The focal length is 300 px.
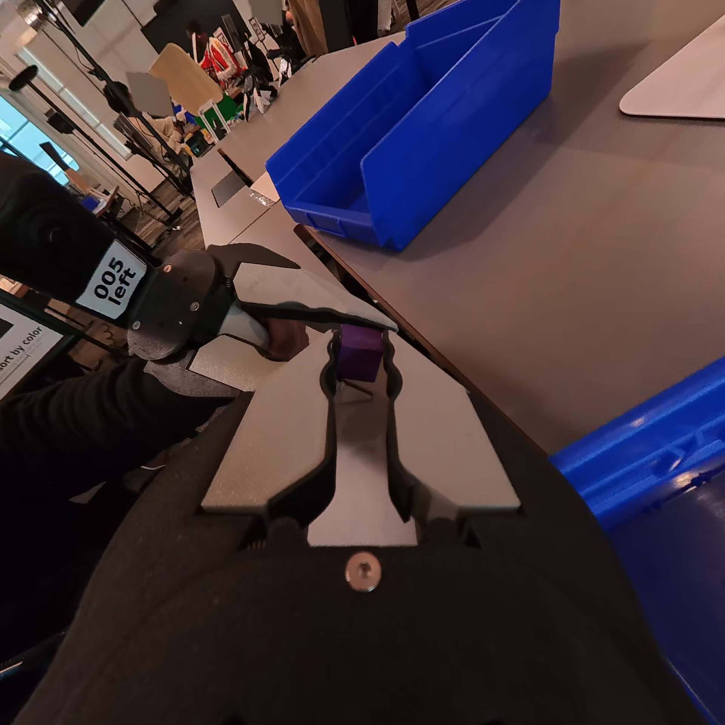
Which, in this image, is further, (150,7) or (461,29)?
(150,7)

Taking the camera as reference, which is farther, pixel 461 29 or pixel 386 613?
pixel 461 29

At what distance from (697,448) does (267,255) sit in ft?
0.660

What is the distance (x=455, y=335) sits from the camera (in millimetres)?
239

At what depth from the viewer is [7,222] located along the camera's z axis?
116 millimetres

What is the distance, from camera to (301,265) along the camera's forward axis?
1.383ft

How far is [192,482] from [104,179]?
7056 millimetres

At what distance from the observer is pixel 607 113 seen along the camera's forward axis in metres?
0.289

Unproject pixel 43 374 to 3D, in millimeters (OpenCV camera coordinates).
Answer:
(-674, 24, 643)

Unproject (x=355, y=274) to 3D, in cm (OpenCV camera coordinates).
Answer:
(-0.8, -10.1, 34.9)

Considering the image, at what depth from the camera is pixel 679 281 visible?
18.3 centimetres

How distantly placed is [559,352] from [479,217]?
0.171 m

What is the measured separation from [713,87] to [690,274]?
0.639 ft

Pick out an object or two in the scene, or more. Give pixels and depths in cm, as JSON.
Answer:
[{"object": "divided blue box", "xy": [412, 137], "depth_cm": 26.2}, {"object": "grey table", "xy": [549, 274], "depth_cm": 22.8}, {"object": "cube", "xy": [359, 357], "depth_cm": 13.8}]

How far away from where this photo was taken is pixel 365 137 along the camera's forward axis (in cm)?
43.7

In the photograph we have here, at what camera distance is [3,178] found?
0.115m

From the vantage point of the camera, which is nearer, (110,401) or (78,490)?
(110,401)

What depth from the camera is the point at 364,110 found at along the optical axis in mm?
422
